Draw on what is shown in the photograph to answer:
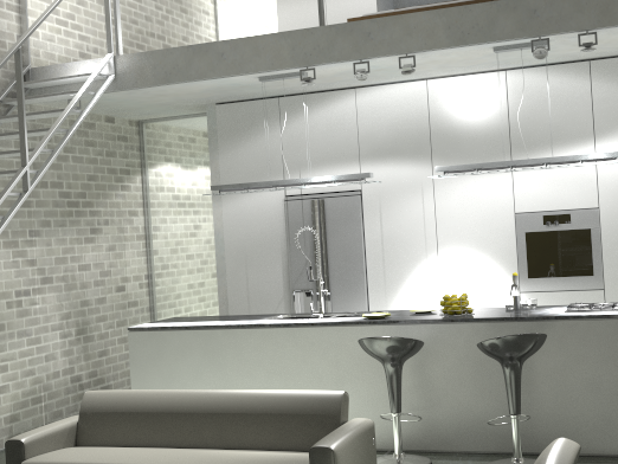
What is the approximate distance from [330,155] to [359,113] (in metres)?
0.48

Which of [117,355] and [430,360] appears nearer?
[430,360]

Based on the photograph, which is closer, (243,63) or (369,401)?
(369,401)

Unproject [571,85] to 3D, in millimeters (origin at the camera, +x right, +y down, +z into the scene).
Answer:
(2245, -1258, 9266)

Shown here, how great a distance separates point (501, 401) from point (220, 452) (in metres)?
2.38

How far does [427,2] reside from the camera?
12.6 meters

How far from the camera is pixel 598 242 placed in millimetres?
9216

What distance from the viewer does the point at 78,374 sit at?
9848 mm

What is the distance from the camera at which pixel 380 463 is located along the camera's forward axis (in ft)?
24.0

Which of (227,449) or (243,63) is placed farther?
(243,63)

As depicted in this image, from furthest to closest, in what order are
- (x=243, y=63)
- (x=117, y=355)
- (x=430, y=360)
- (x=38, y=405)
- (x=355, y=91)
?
(x=117, y=355)
(x=355, y=91)
(x=38, y=405)
(x=243, y=63)
(x=430, y=360)

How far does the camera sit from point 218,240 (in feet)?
33.9

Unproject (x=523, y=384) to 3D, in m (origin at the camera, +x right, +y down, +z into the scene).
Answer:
(1.51, 1.07, 7.56)

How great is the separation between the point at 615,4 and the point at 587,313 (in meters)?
2.21

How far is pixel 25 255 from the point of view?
29.9 ft

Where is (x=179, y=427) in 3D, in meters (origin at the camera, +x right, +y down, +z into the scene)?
(-0.81, 1.22, 6.51)

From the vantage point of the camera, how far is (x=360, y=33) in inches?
327

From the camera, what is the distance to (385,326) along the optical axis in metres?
7.87

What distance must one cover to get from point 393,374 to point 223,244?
3.40 m

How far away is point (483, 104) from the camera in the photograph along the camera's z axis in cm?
950

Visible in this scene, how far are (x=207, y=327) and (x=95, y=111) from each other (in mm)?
3094

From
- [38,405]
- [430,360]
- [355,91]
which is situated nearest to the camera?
[430,360]

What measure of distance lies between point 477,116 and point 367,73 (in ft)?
3.66
